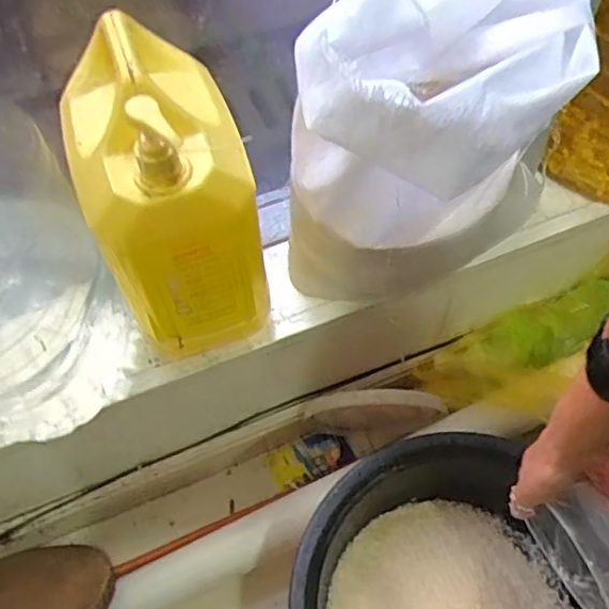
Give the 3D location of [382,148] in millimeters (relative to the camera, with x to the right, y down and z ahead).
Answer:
(67, -133, 532)

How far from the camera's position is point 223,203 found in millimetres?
571

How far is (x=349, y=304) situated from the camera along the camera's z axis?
2.783 ft

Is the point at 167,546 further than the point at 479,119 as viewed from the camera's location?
Yes

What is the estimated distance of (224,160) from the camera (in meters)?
0.603

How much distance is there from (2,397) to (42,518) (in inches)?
17.38

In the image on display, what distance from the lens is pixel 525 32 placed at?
0.655 metres

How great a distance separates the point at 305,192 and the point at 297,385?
41.5 cm

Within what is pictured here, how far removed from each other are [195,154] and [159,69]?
13.8 centimetres

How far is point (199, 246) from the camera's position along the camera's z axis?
62.2 centimetres

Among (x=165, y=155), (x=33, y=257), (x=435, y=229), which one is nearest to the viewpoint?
(x=165, y=155)

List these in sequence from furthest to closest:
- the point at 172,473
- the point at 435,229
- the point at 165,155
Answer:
the point at 172,473 → the point at 435,229 → the point at 165,155

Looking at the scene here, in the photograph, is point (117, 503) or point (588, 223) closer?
point (588, 223)

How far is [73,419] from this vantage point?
755mm

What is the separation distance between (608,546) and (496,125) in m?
0.384

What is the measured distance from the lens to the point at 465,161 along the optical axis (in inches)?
20.00

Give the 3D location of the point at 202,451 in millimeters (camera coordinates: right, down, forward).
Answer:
(-171, 246, 1033)

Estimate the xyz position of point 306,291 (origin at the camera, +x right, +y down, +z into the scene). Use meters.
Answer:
(0.003, -0.018, 0.886)

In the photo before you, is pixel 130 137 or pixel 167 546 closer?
pixel 130 137

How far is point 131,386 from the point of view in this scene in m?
0.810

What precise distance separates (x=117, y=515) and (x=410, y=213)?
0.761 metres

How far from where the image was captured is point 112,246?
1.959ft

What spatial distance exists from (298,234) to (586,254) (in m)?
0.548
